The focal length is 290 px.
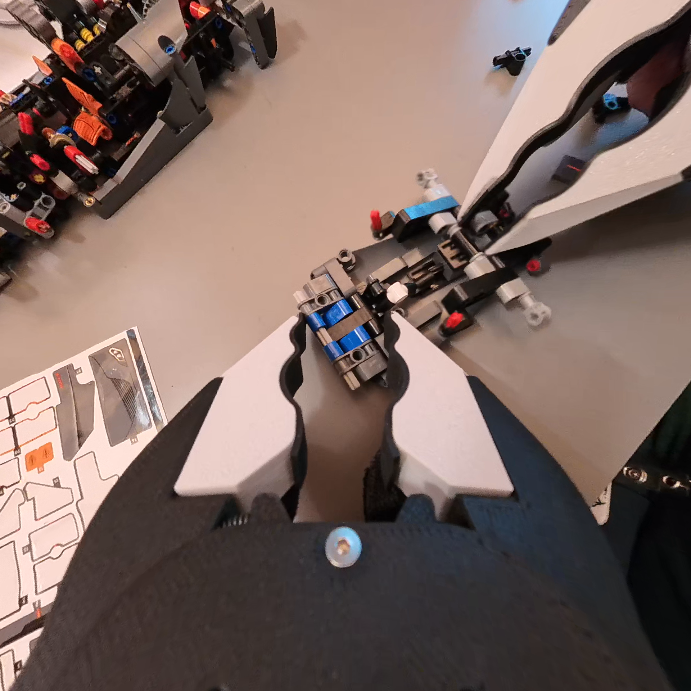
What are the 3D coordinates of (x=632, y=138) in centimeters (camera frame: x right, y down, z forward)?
(10.1, -7.3, 10.2)

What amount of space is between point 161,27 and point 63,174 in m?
0.102

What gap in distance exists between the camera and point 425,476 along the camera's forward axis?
65 mm

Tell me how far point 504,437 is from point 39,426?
0.756 feet

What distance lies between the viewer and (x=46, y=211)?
0.592 ft

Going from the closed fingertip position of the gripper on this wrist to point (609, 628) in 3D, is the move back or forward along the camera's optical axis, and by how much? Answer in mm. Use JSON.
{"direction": "back", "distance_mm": 108}

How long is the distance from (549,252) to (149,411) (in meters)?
0.240

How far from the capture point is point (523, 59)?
19.0 centimetres

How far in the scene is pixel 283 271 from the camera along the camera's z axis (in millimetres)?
173

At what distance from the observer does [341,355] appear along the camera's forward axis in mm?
135

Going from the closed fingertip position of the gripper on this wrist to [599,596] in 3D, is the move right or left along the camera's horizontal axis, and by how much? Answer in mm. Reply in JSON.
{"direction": "right", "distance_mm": 41}

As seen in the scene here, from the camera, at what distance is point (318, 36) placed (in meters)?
0.215

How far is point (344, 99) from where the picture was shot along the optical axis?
0.200 meters

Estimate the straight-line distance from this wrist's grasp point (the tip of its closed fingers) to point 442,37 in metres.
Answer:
0.221

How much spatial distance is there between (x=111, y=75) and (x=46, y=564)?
0.275 m

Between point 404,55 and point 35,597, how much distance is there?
1.261ft

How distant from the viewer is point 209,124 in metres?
0.204

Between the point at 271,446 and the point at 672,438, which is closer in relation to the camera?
the point at 271,446

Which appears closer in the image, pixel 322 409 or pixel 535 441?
pixel 535 441

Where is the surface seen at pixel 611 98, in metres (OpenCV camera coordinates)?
(0.160, -0.148, 0.174)

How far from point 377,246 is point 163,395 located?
0.149 metres

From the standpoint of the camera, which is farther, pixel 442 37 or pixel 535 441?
pixel 442 37

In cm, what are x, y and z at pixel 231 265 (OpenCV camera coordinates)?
(-7.0, -4.9, 17.7)

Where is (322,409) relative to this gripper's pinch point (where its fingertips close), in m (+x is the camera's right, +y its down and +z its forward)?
(-0.012, 0.049, 0.001)

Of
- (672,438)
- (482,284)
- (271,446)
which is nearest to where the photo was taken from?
(271,446)

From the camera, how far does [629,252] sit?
159 millimetres

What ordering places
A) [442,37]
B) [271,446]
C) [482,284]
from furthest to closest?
1. [442,37]
2. [482,284]
3. [271,446]
